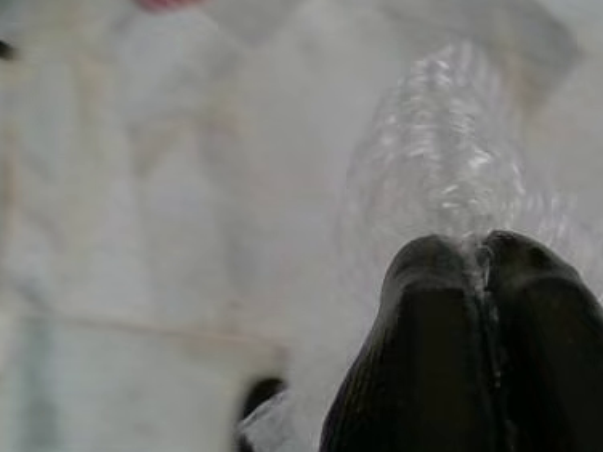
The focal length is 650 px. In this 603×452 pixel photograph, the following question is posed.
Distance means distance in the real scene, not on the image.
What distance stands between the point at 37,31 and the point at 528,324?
1033mm

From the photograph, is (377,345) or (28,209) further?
(28,209)

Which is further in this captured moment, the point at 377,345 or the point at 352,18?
the point at 352,18

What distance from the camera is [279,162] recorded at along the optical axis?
0.817 m

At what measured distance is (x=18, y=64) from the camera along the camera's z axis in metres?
0.966

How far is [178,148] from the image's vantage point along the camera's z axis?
86.2 centimetres

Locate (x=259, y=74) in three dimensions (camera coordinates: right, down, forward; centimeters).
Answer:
(-5.5, -19.8, 85.6)

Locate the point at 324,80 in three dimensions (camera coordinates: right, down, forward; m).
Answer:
(0.029, -0.185, 0.827)

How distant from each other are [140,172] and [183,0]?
0.815 ft

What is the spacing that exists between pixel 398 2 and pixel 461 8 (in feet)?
0.265

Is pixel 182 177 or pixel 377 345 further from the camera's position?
pixel 182 177

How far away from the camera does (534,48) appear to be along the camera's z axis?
0.760 meters

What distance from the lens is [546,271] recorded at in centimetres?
7.4

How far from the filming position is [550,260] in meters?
0.078

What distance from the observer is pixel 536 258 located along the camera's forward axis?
0.078 meters

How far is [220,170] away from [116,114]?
0.176 metres

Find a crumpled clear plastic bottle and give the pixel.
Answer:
(445, 151)

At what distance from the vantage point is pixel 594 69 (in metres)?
0.734
